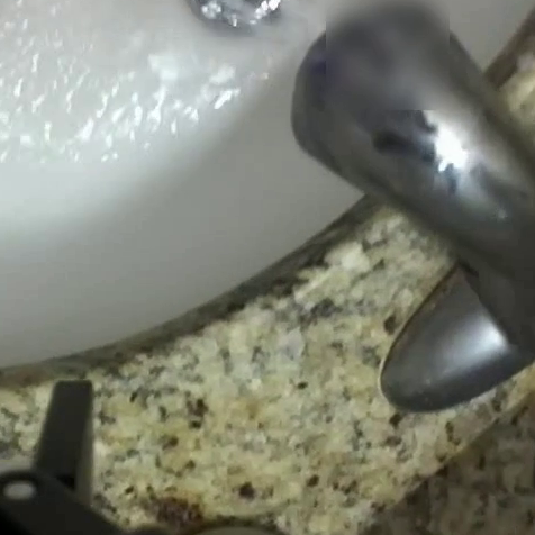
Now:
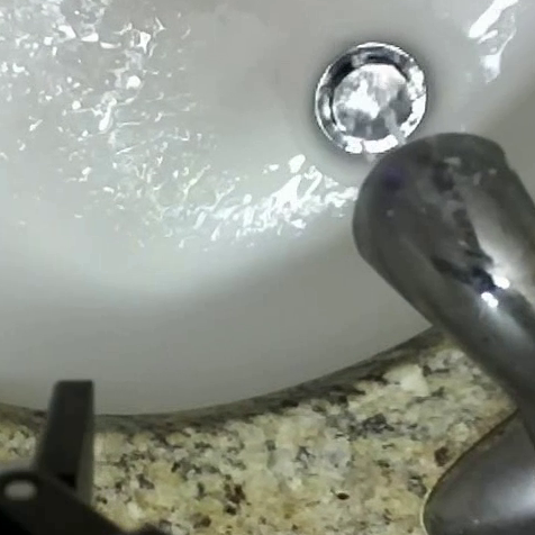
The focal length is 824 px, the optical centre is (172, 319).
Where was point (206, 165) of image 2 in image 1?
[85, 69]
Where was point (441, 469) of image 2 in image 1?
[391, 337]
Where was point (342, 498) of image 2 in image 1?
[301, 387]
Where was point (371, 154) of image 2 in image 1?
[255, 25]
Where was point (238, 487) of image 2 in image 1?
[200, 400]
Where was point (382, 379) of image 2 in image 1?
[323, 263]
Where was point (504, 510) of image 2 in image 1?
[457, 361]
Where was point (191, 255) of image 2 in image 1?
[91, 171]
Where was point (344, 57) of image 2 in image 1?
out of view
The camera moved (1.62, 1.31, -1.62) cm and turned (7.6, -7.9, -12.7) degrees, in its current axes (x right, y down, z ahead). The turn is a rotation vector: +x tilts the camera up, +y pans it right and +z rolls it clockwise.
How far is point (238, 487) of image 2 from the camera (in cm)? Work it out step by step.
Same point in image 1: (200, 400)
Lens distortion: small
Without the rotation = (200, 400) rotated by (-7.6, 7.9, 12.7) degrees = (284, 531)
Parallax in x = 284 - 238 = 46 px
Pixels from centre = 284 - 172 = 112 px
Depth = (focal length · move right - pixels from centre · move ahead) / parallax = (824 · 1.62 - 112 · (-1.62)) / 46 = (1334.88 - (-181.44)) / 46 = 1516.32 / 46 = 33.0 cm
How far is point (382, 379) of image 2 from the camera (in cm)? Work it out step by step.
Same point in image 1: (323, 263)
Lens distortion: small
Without the rotation = (323, 263) rotated by (-7.6, 7.9, 12.7) degrees = (441, 421)
Parallax in x = 441 - 382 = 59 px
Pixels from centre = 441 - 172 = 269 px
Depth = (focal length · move right - pixels from centre · move ahead) / parallax = (824 · 1.62 - 269 · (-1.62)) / 59 = (1334.88 - (-435.78)) / 59 = 1770.66 / 59 = 30.0 cm
